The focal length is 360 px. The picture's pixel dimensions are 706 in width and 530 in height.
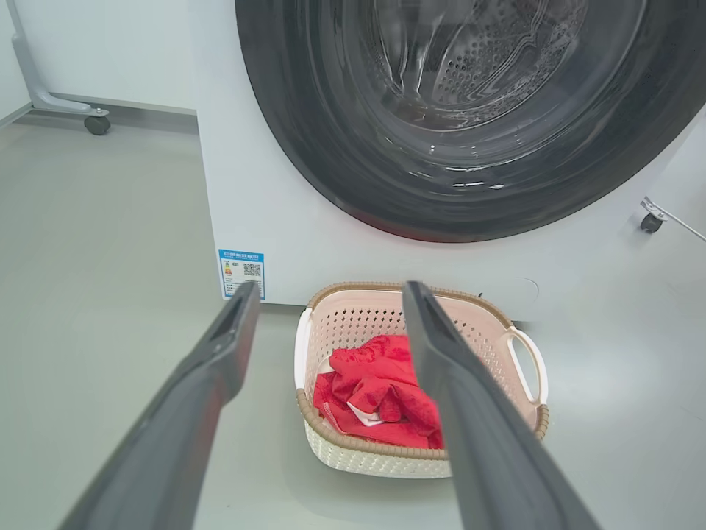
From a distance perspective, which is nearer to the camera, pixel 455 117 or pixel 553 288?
pixel 455 117

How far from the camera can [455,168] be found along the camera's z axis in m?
0.47

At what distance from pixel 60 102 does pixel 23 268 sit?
2.540 feet

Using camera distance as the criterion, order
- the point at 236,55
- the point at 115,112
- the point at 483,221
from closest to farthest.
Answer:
the point at 236,55 → the point at 483,221 → the point at 115,112

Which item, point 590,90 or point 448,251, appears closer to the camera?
point 590,90

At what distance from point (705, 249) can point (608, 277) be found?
0.57 m

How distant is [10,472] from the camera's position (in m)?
0.39

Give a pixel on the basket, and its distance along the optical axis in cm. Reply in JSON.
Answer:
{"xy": [359, 317], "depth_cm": 55.6}

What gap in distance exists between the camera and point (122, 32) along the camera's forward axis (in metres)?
1.00

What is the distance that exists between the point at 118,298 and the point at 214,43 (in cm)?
48.5

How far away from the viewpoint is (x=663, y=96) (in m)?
0.40

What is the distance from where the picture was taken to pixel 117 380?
0.51 metres

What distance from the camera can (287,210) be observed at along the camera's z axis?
0.51 meters

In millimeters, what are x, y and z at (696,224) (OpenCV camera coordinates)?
(1243, -146, 1330)

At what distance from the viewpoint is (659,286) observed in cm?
100.8

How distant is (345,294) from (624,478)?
1.767ft

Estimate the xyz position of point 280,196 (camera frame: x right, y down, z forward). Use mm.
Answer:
(-100, -94, 495)

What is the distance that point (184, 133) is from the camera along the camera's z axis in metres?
1.18
